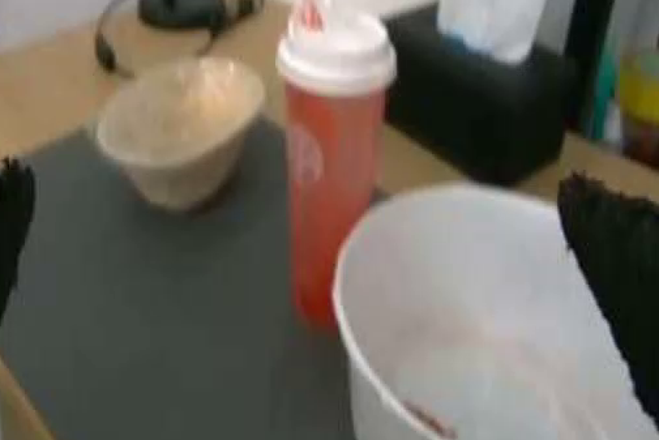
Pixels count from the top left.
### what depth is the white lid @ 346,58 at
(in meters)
Roughly 0.447 meters

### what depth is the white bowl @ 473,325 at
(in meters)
Roughly 0.519 meters

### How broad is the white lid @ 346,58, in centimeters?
Roughly 5.9 centimeters

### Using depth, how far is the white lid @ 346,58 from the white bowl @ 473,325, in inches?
Roughly 8.1 inches

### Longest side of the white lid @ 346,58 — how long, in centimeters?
Roughly 8.5 centimeters

